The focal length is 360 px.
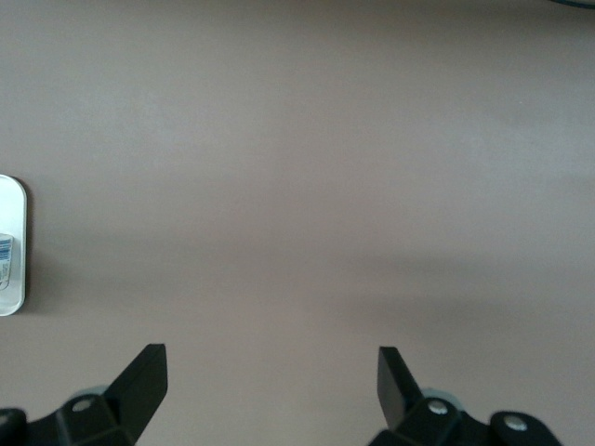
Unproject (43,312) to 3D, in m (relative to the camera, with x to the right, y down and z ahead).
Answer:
(-0.409, 0.141, 0.568)

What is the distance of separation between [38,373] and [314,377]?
0.451 m

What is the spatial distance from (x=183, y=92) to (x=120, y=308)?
1.143 ft

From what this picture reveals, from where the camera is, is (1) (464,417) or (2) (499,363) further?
(2) (499,363)

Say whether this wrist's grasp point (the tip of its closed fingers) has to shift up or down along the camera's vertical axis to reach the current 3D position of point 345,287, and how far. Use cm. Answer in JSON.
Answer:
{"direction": "down", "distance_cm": 3.9}

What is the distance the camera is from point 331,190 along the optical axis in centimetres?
54.4

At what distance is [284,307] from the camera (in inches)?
22.39

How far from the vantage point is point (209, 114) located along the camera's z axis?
0.527 m

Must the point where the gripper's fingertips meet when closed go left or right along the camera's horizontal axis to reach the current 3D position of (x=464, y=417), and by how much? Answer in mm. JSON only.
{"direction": "right", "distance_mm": 59}

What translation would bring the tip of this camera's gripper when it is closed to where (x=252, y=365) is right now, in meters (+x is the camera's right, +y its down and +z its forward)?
(-0.066, 0.170, 0.419)

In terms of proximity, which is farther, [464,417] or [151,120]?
[151,120]

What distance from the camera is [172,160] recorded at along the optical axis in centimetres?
53.6

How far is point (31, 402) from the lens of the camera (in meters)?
0.589

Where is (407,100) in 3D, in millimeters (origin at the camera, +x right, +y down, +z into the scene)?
(158, -182, 526)

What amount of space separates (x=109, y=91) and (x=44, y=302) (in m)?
0.346

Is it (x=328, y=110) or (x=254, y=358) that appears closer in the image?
(x=328, y=110)

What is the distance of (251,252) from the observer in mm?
556

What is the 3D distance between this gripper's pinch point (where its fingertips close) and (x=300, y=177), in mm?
399

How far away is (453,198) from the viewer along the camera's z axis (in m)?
0.546

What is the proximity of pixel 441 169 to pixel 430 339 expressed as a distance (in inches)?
10.67

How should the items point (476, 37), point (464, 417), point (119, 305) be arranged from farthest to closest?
point (119, 305) → point (476, 37) → point (464, 417)

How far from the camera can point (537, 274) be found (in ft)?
1.848

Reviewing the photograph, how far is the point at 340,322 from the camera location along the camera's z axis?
573mm

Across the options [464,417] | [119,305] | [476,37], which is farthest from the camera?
[119,305]

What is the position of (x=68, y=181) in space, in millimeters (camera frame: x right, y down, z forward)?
(-350, -65, 540)

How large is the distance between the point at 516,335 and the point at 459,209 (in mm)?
231

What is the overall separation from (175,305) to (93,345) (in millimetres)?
152
